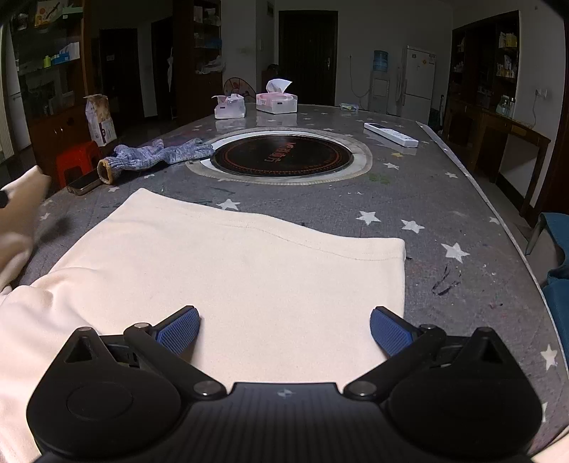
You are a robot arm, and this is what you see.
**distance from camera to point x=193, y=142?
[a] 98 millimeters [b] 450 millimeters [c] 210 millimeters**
[b]

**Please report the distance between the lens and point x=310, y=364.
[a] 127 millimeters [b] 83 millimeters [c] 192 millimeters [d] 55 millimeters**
[a]

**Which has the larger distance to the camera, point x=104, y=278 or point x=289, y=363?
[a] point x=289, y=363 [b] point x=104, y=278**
[b]

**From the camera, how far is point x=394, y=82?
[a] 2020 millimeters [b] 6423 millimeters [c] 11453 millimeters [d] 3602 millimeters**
[d]

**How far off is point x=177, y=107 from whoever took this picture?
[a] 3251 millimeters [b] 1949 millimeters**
[a]

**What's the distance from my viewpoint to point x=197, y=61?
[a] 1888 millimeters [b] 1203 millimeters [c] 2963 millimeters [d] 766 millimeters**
[c]

